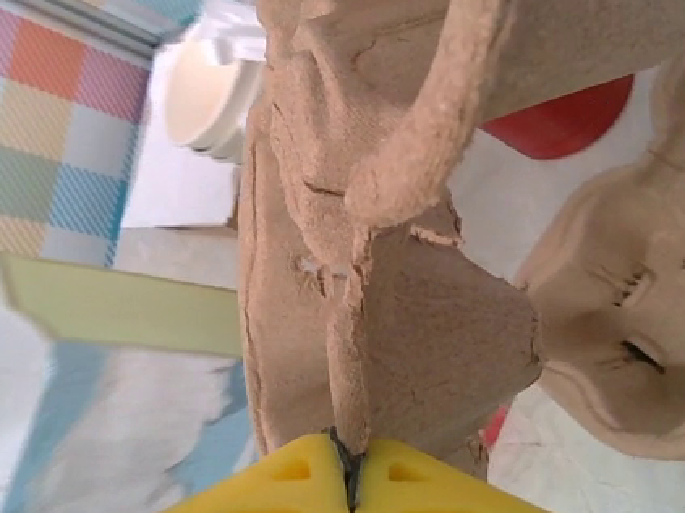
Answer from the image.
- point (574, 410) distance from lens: 25.7 cm.
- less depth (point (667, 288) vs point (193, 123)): Point (667, 288).
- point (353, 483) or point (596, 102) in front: Point (353, 483).
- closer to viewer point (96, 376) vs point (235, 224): Point (96, 376).
